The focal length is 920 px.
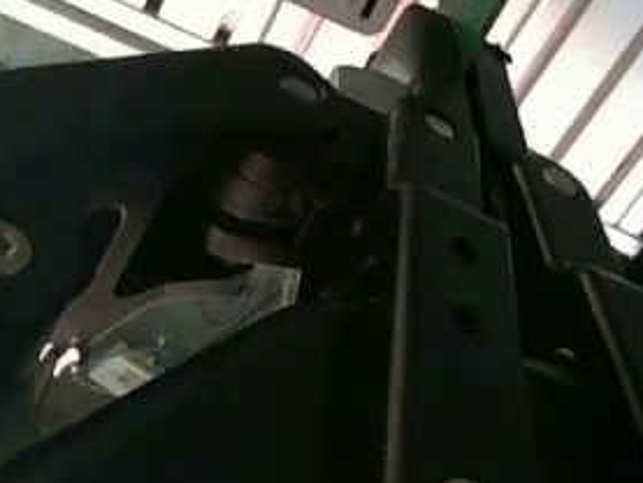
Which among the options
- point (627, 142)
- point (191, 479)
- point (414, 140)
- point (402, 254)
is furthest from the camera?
point (627, 142)

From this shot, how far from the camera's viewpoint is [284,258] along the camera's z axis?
0.378 feet

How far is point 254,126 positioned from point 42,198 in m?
0.029

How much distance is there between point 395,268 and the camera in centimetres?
9.0

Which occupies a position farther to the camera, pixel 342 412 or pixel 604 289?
pixel 604 289

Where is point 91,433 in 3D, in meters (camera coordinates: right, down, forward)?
(-0.017, 0.014, 0.071)

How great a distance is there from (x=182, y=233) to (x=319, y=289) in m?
0.018

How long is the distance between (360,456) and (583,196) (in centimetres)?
6.7

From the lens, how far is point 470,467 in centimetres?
7.2

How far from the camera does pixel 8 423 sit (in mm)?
77

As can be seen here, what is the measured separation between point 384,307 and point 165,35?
431 millimetres

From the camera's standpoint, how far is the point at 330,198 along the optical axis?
117mm

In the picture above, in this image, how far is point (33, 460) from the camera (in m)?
0.067

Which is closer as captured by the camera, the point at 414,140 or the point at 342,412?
the point at 342,412

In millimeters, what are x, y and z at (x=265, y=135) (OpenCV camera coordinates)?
(-6, -12, 107)

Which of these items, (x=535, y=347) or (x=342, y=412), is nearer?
(x=342, y=412)

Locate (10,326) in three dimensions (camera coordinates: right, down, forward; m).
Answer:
(-0.024, 0.006, 0.073)

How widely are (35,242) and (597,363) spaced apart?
0.056m

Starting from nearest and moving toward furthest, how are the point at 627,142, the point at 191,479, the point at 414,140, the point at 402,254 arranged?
1. the point at 191,479
2. the point at 402,254
3. the point at 414,140
4. the point at 627,142

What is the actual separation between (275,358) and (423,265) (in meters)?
0.017

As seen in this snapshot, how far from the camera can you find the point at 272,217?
4.54 inches

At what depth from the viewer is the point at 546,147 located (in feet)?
1.698

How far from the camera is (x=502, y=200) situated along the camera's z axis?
12.8 cm
